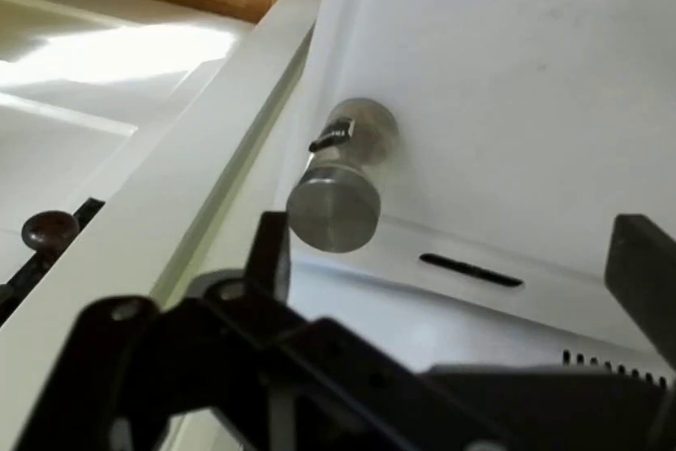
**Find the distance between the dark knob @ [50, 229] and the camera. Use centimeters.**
Close to 64.7 centimeters.

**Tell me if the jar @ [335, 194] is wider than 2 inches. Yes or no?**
no

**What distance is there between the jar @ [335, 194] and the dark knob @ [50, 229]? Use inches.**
Approximately 19.0 inches.

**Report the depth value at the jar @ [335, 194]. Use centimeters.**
Its depth is about 27.7 centimeters.

